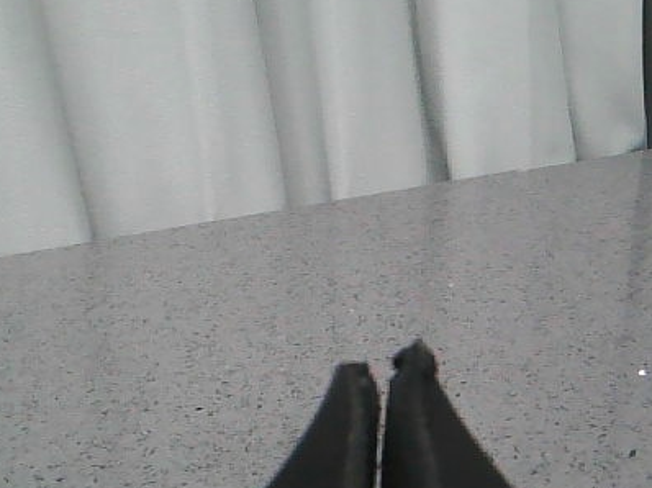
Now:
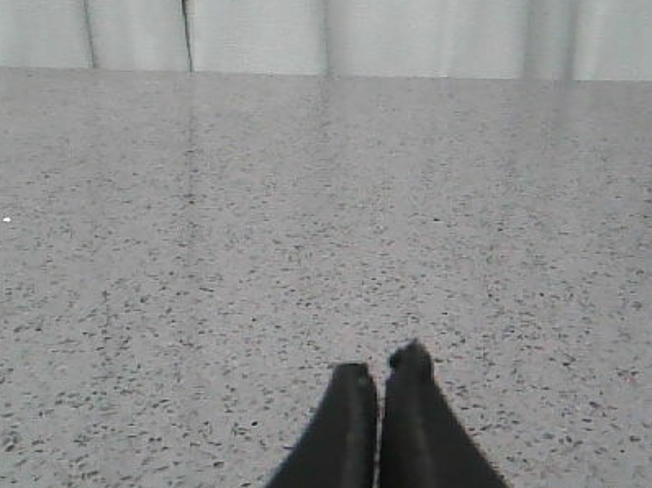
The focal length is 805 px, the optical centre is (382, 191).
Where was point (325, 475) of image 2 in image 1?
on the gripper
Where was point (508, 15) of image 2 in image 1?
[260, 154]
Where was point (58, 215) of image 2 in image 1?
out of view
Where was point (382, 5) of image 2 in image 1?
[137, 163]
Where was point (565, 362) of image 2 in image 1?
out of view
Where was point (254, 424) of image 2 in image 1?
out of view
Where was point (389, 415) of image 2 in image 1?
on the gripper
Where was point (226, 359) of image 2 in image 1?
out of view
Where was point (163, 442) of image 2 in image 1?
out of view
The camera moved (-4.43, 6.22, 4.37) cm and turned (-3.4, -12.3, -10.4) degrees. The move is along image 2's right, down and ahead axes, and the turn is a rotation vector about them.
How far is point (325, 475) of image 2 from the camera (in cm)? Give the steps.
Same point in image 1: it moves with the camera, so can't triangulate
Depth ≈ 8.3 cm
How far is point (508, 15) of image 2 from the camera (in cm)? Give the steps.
Same point in image 1: (260, 154)
Lens distortion: small
Corrected for the turn = (260, 154) rotated by (3.4, 12.3, 10.4) degrees = (446, 101)
Parallax in y = 101 − 15 = 86 px
Pixels from centre = 101 − 191 = -90 px
Depth = (focal length × move down − pixels from centre × move ahead) ÷ parallax = (805 × 6.22 − (-90) × 4.37) ÷ 86 = (5007.1 − (-393.3)) ÷ 86 = 5400.4 ÷ 86 = 62.8 cm
